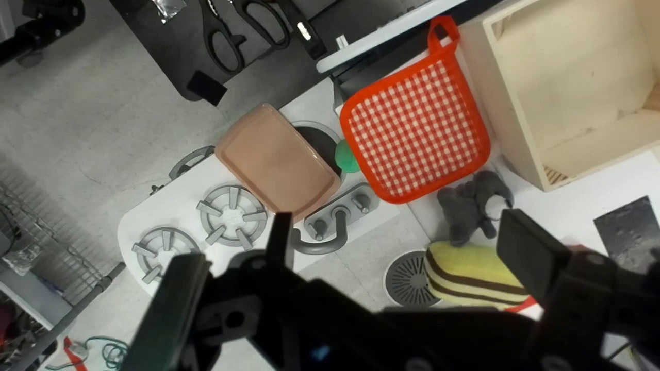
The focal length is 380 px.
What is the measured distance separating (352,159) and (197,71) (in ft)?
0.993

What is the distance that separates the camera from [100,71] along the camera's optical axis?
111.8cm

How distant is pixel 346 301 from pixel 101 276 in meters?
1.445

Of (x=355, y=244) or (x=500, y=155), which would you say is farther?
(x=355, y=244)

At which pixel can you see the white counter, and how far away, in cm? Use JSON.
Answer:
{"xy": [582, 203], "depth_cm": 33.7}

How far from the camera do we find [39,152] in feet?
3.914

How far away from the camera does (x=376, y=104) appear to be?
31.1cm

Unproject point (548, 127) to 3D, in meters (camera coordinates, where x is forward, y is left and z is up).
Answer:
(0.314, -0.182, 0.048)

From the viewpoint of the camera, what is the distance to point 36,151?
3.914ft

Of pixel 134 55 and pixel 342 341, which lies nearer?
pixel 342 341

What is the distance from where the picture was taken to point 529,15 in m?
0.287

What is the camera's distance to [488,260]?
0.313 m

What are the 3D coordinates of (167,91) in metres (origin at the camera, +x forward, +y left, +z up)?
(1.131, 0.484, 0.280)

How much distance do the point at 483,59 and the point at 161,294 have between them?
25.1 centimetres

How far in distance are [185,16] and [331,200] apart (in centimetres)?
43.0

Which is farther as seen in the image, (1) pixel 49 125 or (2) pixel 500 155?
(1) pixel 49 125

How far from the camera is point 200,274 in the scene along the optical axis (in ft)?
0.352

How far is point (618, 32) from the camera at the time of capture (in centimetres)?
28.8
